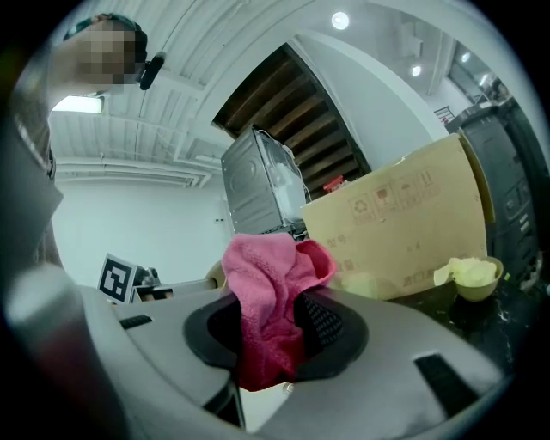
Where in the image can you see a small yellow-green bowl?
(472, 278)

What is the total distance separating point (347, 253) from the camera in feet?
1.058

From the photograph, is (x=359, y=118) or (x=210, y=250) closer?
(x=359, y=118)

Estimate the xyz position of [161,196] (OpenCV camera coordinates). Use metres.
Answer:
(-1.951, -0.366, 1.772)

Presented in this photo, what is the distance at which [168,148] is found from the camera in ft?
5.130

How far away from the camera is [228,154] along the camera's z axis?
41.45 inches

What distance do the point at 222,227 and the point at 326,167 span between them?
2.170 metres

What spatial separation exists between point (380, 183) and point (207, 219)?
8.407ft

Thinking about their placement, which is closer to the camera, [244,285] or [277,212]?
[244,285]

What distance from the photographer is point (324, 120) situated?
4.318 feet

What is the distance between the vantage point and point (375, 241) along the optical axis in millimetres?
278

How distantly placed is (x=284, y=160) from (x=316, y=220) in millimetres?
839

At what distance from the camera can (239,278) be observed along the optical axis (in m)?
0.083

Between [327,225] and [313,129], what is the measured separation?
159.1 centimetres

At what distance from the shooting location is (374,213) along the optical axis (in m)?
0.276

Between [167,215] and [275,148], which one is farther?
[167,215]

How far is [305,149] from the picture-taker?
1.724 m

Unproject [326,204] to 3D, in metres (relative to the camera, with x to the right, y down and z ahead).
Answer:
(0.141, -0.036, 0.344)

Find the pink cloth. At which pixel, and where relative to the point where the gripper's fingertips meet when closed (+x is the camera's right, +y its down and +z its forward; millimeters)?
(268, 296), offset (2, 0, -28)
